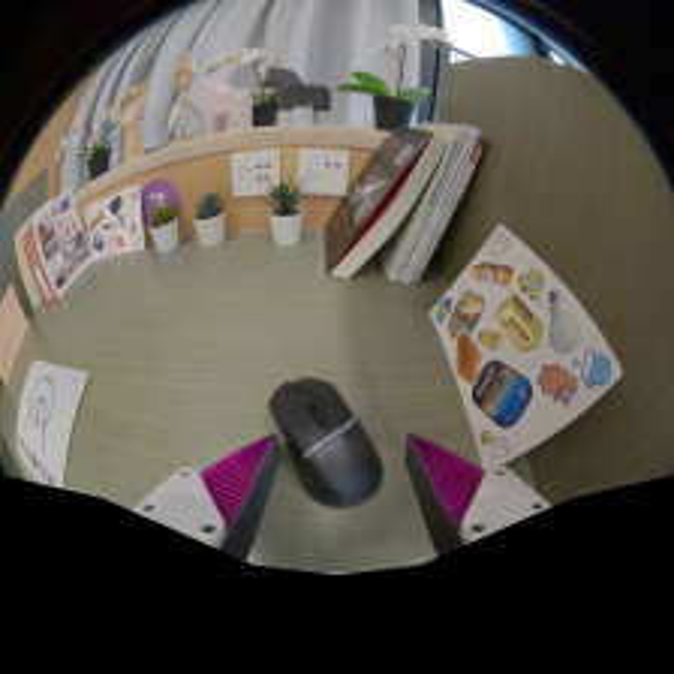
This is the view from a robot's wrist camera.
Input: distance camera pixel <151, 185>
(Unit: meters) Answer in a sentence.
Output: Pixel <151, 185> has a depth from the camera of 0.349 m.
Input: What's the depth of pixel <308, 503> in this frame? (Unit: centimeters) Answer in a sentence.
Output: The distance between the lens and pixel <308, 503> is 16.3 cm.
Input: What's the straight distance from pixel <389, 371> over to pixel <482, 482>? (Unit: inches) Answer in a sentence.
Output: The 3D distance between pixel <389, 371> and pixel <482, 482> comes to 6.7 in.
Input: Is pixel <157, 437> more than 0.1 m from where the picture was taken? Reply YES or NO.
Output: YES
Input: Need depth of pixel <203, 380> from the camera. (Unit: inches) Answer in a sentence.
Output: From where the picture was taken, pixel <203, 380> is about 9.0 in away.
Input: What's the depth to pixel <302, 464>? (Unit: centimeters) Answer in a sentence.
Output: Pixel <302, 464> appears at a camera distance of 16.3 cm.
